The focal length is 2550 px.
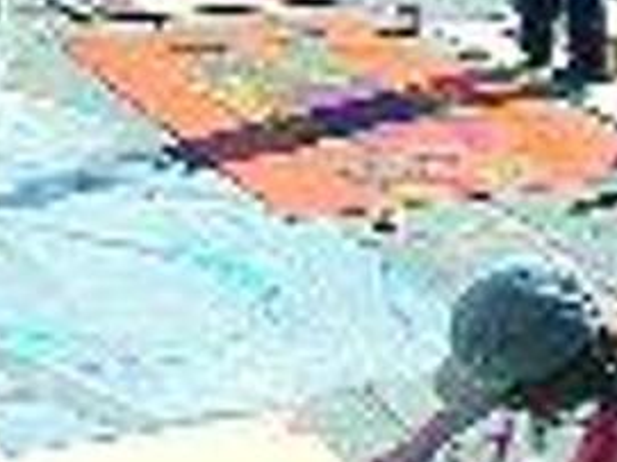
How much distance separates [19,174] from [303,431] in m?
2.97

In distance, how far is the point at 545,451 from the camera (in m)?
6.72

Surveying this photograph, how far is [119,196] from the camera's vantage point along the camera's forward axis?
925 cm

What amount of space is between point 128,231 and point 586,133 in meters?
2.15

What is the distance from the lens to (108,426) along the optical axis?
699 cm

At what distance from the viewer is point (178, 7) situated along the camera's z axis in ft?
41.0

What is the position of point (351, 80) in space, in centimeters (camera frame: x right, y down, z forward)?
(18, -64, 1095)

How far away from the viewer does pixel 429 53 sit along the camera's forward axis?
37.6ft

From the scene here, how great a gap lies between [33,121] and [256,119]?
91 centimetres

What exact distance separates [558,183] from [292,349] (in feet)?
6.89

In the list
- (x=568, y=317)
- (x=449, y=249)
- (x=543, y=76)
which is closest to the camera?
(x=568, y=317)

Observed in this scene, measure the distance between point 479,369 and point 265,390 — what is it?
7.86ft

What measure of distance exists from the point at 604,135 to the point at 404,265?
1.90m

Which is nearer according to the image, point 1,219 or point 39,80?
point 1,219

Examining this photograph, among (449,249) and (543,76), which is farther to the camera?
(543,76)

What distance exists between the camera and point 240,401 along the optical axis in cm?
718

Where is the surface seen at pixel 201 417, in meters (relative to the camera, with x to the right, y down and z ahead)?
(-0.30, 0.52, 7.05)

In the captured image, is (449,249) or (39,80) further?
(39,80)

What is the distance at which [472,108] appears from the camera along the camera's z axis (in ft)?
34.3

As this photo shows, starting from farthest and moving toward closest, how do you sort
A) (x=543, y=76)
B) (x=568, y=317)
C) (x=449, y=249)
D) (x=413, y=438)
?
(x=543, y=76)
(x=449, y=249)
(x=413, y=438)
(x=568, y=317)

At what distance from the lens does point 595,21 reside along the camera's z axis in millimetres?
10762

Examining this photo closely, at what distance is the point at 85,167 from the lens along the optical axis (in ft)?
31.7

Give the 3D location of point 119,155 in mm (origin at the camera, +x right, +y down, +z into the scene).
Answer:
(-726, -289, 9804)
